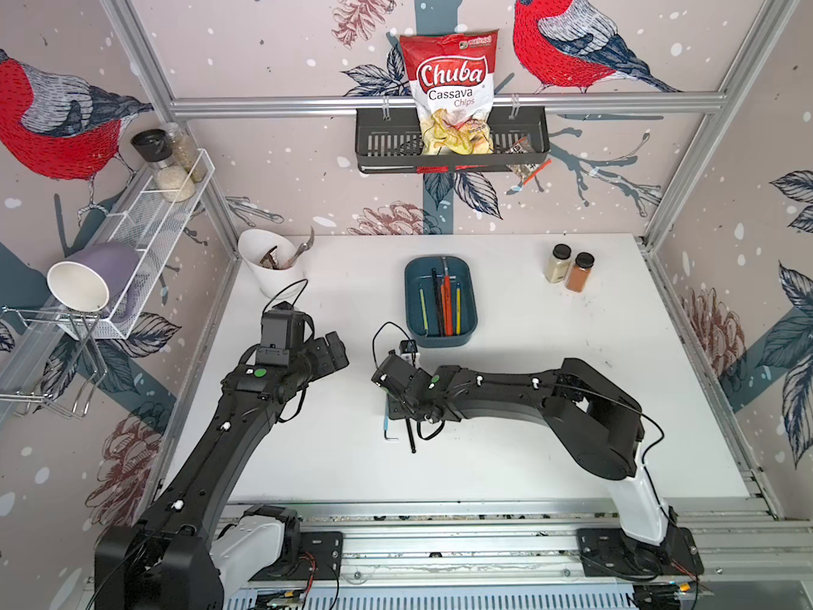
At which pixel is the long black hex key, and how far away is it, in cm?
(433, 270), 113.0 cm
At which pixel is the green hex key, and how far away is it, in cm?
(424, 303), 109.5 cm
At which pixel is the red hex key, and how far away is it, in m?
(448, 284), 1.114 m
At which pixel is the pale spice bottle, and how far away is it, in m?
(557, 266), 1.088 m
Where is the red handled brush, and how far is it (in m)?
(513, 191), 1.185 m
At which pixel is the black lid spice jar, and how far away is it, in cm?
(156, 146), 79.1 cm
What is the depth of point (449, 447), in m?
0.878
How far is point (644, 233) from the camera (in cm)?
125.6
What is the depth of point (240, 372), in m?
0.589
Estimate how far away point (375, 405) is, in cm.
92.0
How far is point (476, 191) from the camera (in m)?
1.185
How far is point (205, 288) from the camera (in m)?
1.169
